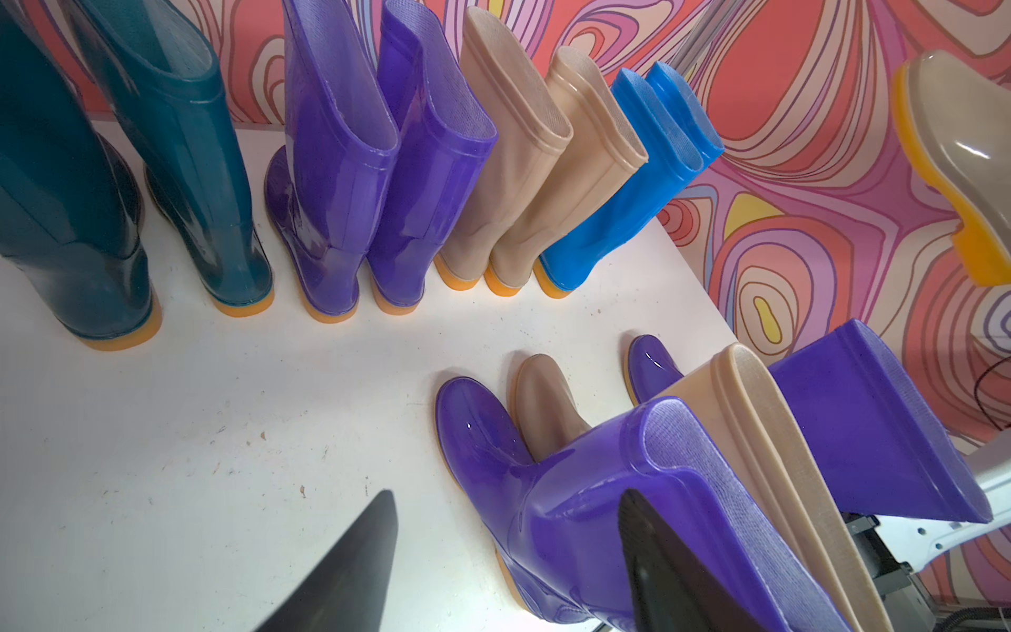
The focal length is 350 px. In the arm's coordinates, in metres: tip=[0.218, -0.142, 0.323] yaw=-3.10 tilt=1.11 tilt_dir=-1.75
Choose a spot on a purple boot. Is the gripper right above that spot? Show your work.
Purple boot: pixel (328, 174)
Where the gripper would land: (373, 549)
Gap right in the picture ≈ -0.092 m
Gap up in the picture ≈ 0.184 m
Picture right, in the arm's axes = (cos(yaw), sin(yaw)) = (cos(-3.10), sin(-3.10)) = (-0.999, -0.042)
Picture up, in the arm's axes = (-sin(yaw), cos(yaw)) = (0.042, -0.999)
Move = gap right * picture right + gap up * picture up = -0.092 * (-0.999, -0.042) + 0.184 * (0.042, -0.999) = (0.100, -0.180) m
Goal = tip + move = (0.218, -0.142) + (0.100, -0.180) = (0.318, -0.322) m
Distance to move = sqrt(0.100^2 + (-0.180)^2) = 0.206 m
Lined up (within 0.02 m)? 0.206 >= 0.02, so no
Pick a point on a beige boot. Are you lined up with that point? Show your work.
Beige boot: pixel (507, 84)
Where the gripper would land: (373, 549)
Gap right in the picture ≈ 0.017 m
Gap up in the picture ≈ 0.309 m
Picture right, in the arm's axes = (cos(yaw), sin(yaw)) = (cos(-3.10), sin(-3.10)) = (-0.999, -0.042)
Picture up, in the arm's axes = (-sin(yaw), cos(yaw)) = (0.042, -0.999)
Move = gap right * picture right + gap up * picture up = 0.017 * (-0.999, -0.042) + 0.309 * (0.042, -0.999) = (-0.004, -0.309) m
Goal = tip + move = (0.218, -0.142) + (-0.004, -0.309) = (0.214, -0.451) m
Distance to move = sqrt((-0.004)^2 + (-0.309)^2) = 0.309 m
Lined up (within 0.02 m)? 0.309 >= 0.02, so no
